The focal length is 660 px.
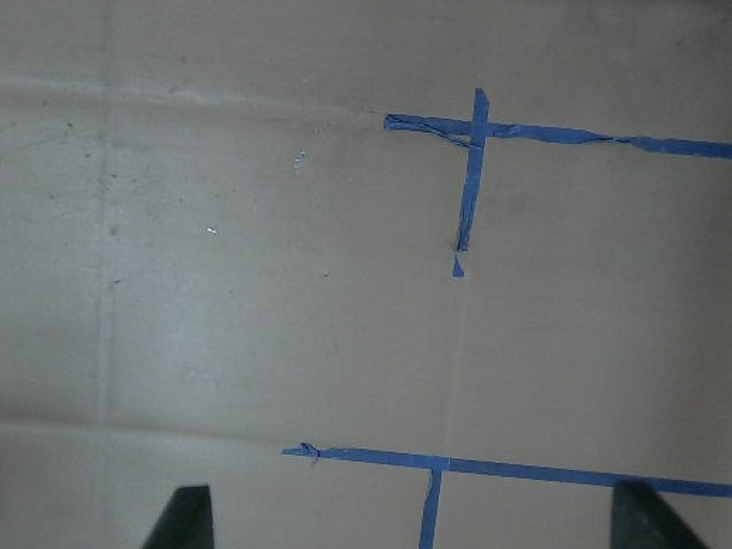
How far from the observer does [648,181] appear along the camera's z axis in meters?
0.445

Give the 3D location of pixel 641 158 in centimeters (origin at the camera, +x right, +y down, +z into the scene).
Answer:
(18.5, -7.8, 44.2)

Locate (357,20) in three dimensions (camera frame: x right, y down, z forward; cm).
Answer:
(-0.6, -16.7, 42.9)

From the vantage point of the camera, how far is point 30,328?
18.53 inches

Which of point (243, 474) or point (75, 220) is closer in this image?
point (75, 220)

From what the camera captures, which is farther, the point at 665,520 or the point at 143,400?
the point at 143,400

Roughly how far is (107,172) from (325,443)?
0.246 m

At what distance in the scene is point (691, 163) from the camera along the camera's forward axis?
1.451ft

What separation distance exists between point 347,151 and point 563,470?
278 millimetres

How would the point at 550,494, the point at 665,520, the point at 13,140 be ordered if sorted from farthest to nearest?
the point at 550,494 > the point at 13,140 > the point at 665,520

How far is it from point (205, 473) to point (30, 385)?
143 millimetres

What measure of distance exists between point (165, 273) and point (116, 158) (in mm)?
85

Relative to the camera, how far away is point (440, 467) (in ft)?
1.588

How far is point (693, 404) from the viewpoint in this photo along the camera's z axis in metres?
0.472

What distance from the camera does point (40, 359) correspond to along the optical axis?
1.557ft

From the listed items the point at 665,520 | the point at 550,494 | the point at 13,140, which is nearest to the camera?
the point at 665,520

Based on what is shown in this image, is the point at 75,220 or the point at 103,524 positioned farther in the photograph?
the point at 103,524

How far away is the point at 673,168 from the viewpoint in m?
0.443

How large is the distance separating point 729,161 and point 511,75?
15.9cm

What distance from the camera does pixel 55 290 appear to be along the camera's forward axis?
0.465 m

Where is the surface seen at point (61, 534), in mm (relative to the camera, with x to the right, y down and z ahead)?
(-232, 197, 499)

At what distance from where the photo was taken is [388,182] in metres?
0.448

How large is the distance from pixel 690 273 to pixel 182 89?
36.9cm
